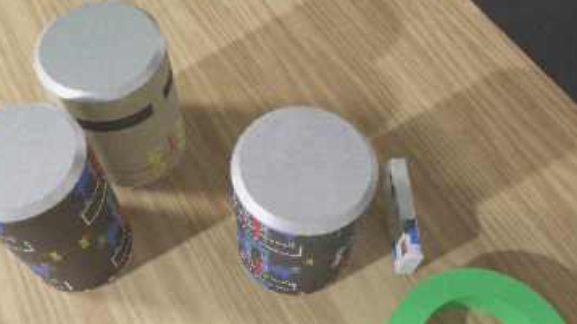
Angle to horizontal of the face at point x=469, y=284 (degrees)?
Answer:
0°
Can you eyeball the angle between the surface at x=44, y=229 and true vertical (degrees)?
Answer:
0°
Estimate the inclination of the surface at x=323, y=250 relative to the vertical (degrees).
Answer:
0°
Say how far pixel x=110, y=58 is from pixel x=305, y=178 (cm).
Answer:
12.9 centimeters
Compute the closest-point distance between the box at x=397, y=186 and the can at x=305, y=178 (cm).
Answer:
2.7 centimeters
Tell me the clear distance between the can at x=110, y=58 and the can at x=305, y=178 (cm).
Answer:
6.2 centimeters
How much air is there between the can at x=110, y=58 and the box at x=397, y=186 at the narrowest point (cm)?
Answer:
14.1 centimeters
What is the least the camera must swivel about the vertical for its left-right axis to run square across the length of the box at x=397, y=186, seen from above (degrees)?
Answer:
8°
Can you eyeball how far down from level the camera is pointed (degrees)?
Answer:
61°
